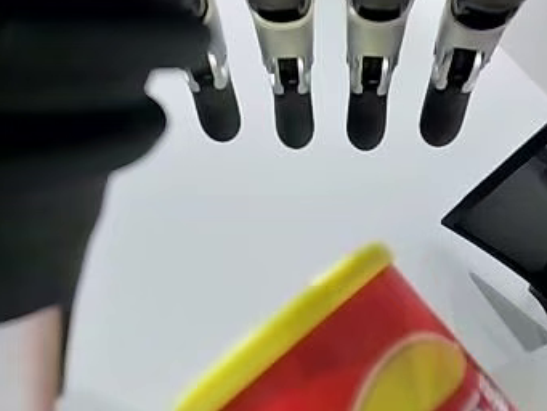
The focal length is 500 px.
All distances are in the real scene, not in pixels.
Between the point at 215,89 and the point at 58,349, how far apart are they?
0.11m

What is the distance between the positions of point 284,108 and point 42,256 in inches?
5.35

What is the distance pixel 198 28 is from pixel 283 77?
110mm

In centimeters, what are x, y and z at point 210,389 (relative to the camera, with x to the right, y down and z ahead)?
(-1.3, 3.9, 10.6)

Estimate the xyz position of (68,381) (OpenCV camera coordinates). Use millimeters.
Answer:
(-240, 208, 617)

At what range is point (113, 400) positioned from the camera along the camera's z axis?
622 mm

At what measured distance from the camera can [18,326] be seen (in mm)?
65

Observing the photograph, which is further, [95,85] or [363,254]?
[363,254]

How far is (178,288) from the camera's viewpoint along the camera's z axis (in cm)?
73.0

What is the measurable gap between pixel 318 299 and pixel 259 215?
76.0 cm

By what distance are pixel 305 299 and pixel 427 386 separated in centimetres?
3.2

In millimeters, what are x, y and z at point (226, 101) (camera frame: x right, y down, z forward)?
(-15, -35, 177)

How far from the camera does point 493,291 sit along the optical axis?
114.6 centimetres

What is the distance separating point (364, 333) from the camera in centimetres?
10.4

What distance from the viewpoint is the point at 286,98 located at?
18.3 cm

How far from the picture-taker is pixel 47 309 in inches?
2.63

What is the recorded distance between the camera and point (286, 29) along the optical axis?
148 millimetres

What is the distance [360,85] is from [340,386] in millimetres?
108

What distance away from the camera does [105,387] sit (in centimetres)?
62.5
